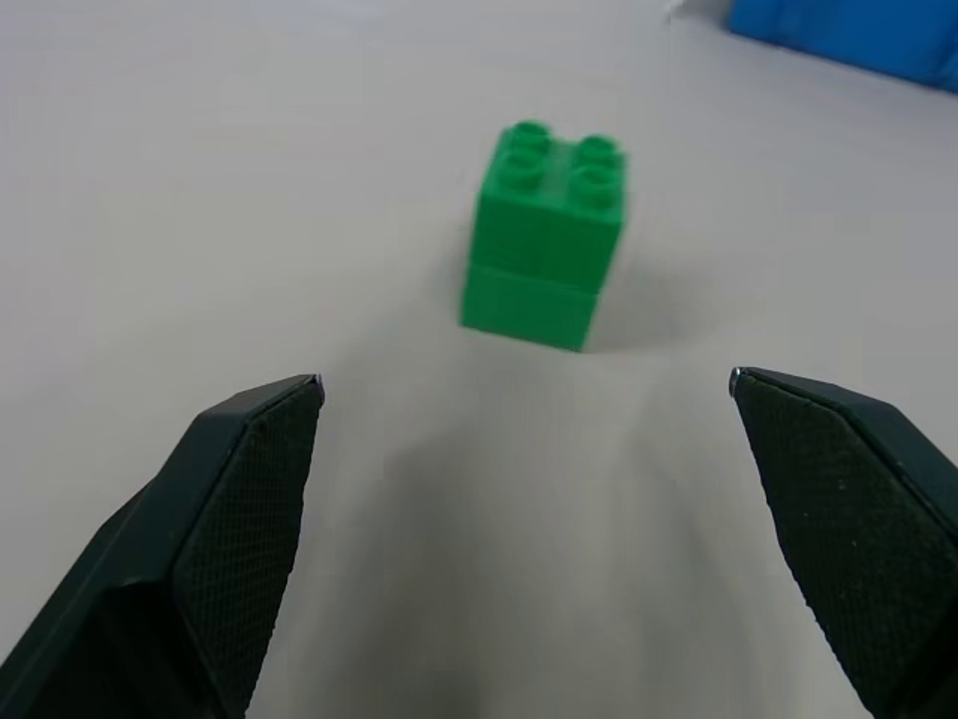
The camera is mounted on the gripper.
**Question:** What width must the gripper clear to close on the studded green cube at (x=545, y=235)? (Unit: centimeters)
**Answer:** 3.1 centimeters.

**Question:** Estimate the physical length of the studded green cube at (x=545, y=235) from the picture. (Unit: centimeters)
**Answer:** 5.0 centimeters.

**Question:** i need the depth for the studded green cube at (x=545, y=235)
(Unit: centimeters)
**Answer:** 13.0 centimeters.

